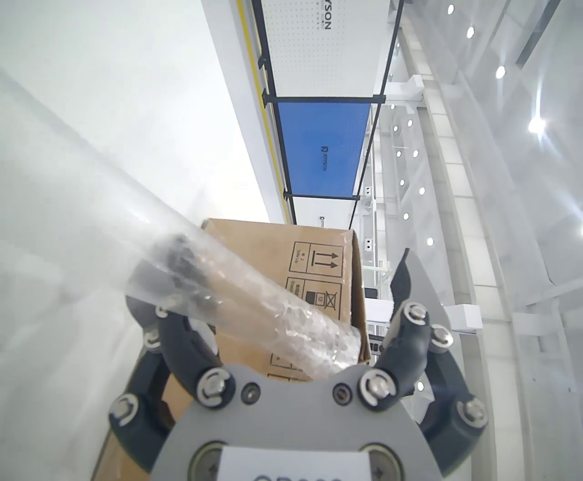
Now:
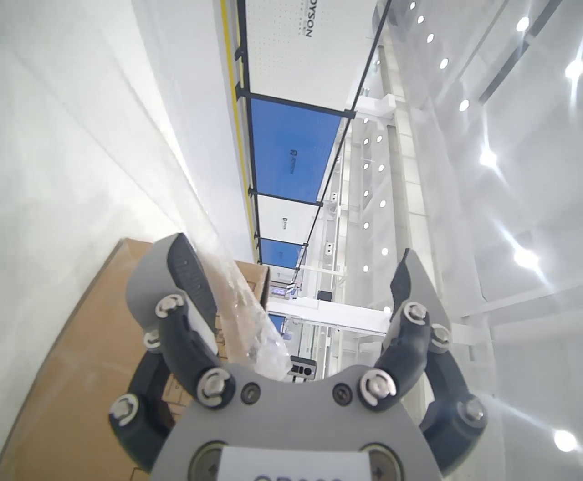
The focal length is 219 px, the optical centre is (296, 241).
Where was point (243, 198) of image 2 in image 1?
[280, 202]
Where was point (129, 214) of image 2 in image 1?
[208, 197]
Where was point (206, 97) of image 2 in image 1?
[236, 108]
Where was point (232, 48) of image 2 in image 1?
[255, 58]
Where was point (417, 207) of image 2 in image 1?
[463, 189]
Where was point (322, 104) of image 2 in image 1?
[349, 94]
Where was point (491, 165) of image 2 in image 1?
[541, 133]
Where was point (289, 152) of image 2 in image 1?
[320, 149]
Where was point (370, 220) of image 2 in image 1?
[410, 210]
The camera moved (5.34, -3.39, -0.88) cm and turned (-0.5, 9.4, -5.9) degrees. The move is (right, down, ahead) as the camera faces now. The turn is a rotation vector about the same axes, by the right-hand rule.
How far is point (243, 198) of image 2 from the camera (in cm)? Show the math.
Same point in image 1: (280, 202)
Lens distortion: small
Without the rotation = (280, 202) rotated by (0.5, -9.4, 5.9) degrees = (247, 196)
Parallax in x = 247 - 243 = 4 px, too small to triangulate
Depth by eye: about 311.9 cm
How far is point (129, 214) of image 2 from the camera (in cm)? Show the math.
Same point in image 1: (208, 197)
Lens distortion: too large to triangulate
Depth by eye: about 23.1 cm
